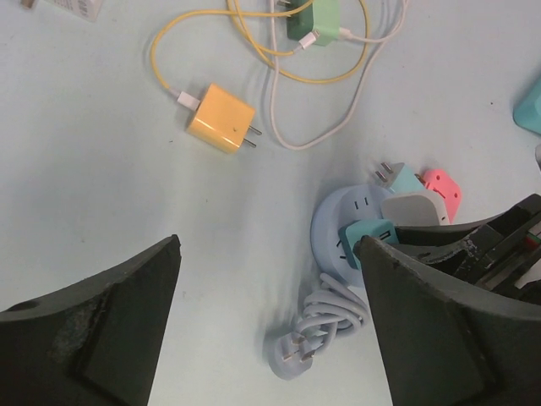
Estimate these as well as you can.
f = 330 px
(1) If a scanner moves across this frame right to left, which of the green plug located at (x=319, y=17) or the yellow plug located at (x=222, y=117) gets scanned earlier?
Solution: the green plug
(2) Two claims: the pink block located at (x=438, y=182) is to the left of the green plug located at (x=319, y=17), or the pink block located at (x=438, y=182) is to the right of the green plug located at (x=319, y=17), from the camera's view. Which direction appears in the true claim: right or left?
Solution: right
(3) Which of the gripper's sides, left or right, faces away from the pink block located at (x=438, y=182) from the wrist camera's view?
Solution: left
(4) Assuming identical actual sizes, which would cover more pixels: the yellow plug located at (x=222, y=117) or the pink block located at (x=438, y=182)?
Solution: the yellow plug
